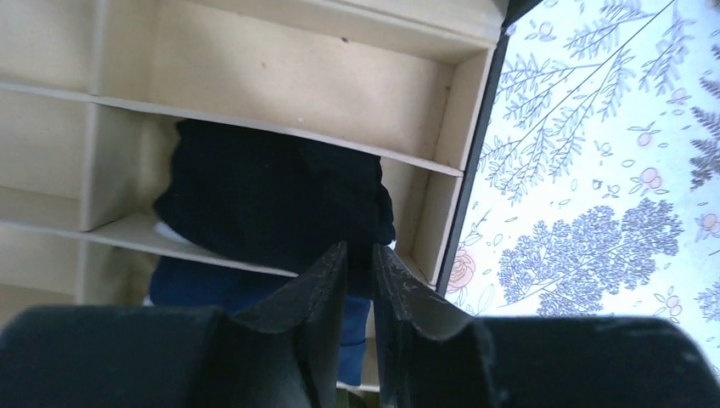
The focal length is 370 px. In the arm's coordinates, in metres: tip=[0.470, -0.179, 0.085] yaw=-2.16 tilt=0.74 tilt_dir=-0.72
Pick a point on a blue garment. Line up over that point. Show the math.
Blue garment: pixel (191, 284)
Where the gripper would land: (355, 251)
Error right in the picture: about -0.074 m
Error up in the picture: about -0.018 m
Picture right, in the arm's axes = (cos(yaw), sin(yaw)) = (cos(-2.16), sin(-2.16)) = (-0.556, -0.831)
Picture up, in the arm's axes = (-sin(yaw), cos(yaw)) = (0.831, -0.556)
Move = error right * picture right + error up * picture up = -0.074 * (-0.556, -0.831) + (-0.018) * (0.831, -0.556) = (0.026, 0.072) m
New position = tip + move = (0.470, -0.179) + (0.026, 0.072) = (0.496, -0.107) m
Length of the move = sqrt(0.026^2 + 0.072^2) = 0.077 m
Lined up before the move (within 0.02 m)? 0.077 >= 0.02, so no
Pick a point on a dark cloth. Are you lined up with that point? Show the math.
Dark cloth: pixel (273, 195)
Where the gripper would land: (355, 251)
Error right in the picture: about -0.035 m
Error up in the picture: about 0.022 m
Picture right, in the arm's axes = (cos(yaw), sin(yaw)) = (cos(-2.16), sin(-2.16)) = (-0.556, -0.831)
Picture up, in the arm's axes = (-sin(yaw), cos(yaw)) = (0.831, -0.556)
Move = error right * picture right + error up * picture up = -0.035 * (-0.556, -0.831) + 0.022 * (0.831, -0.556) = (0.038, 0.017) m
New position = tip + move = (0.470, -0.179) + (0.038, 0.017) = (0.508, -0.162) m
Length of the move = sqrt(0.038^2 + 0.017^2) = 0.042 m
Lined up (within 0.02 m)? 0.042 >= 0.02, so no
